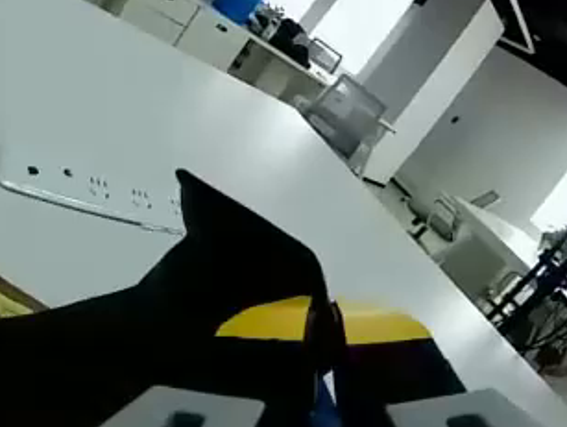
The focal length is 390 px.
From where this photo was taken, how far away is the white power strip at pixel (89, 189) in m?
0.29 m.
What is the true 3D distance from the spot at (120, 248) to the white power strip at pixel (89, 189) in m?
0.06 m.
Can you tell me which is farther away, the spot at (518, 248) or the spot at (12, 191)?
The spot at (518, 248).
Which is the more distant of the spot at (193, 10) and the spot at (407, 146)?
The spot at (407, 146).
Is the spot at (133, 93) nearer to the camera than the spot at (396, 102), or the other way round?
The spot at (133, 93).
